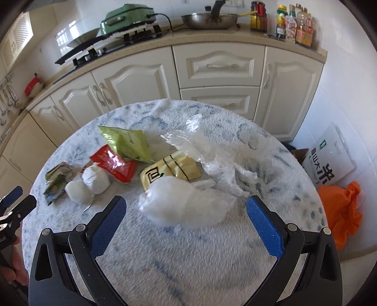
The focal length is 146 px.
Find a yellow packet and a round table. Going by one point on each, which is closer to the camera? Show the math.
Yellow packet: pixel (170, 172), depth ≈ 15.0 cm
Round table: pixel (165, 259), depth ≈ 11.7 cm
Comparison: 11.7 < 15.0
Closer: round table
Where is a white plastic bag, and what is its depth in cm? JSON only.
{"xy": [186, 207], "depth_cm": 11.0}
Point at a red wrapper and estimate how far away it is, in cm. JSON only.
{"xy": [113, 164], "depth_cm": 17.8}
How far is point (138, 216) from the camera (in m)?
0.148
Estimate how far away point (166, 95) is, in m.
0.645
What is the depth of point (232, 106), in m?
0.695
